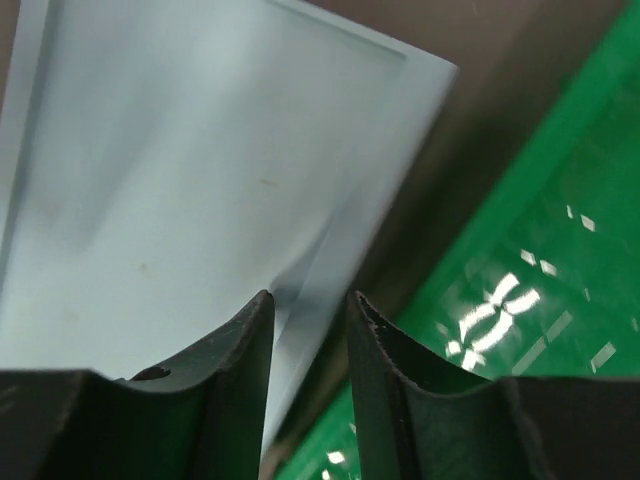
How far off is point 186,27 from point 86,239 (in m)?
0.10

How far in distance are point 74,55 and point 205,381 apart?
158 millimetres

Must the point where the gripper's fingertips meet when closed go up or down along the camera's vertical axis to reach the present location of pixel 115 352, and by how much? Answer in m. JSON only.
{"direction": "down", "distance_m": 0.031}

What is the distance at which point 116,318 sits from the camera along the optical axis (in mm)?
177

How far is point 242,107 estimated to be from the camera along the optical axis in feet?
0.48

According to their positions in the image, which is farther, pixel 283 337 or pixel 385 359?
pixel 283 337

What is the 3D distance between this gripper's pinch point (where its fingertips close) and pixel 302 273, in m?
0.009

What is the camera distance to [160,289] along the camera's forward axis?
6.64 inches

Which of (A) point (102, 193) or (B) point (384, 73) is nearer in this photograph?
(B) point (384, 73)

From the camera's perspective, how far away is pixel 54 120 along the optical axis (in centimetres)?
16.5

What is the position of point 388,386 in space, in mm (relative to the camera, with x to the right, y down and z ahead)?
(11, 23, 63)

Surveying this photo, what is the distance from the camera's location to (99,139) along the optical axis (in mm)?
162

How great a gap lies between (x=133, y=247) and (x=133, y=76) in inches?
2.75

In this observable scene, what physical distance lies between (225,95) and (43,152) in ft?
0.29

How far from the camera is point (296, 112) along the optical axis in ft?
0.46

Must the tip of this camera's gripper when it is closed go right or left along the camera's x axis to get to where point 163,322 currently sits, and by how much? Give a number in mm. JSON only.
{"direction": "left", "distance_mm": 65}

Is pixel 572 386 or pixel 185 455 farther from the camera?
pixel 185 455

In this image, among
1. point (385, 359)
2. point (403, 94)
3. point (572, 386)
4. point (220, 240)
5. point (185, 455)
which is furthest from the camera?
point (220, 240)

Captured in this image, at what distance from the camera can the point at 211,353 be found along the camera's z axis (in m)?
0.09

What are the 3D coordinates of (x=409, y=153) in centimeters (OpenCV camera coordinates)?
(3.1, -3.1, 13.3)

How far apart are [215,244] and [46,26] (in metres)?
0.11

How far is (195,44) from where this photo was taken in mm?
147

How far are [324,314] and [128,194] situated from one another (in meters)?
0.10

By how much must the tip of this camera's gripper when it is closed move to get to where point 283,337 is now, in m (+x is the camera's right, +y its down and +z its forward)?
(-0.011, 0.018, 0.009)

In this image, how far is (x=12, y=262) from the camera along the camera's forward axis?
0.608 feet

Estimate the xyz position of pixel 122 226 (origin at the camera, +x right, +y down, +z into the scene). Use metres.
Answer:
(-0.085, -0.007, 0.167)

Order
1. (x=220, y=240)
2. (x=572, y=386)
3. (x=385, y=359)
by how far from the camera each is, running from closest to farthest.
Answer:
(x=572, y=386) → (x=385, y=359) → (x=220, y=240)
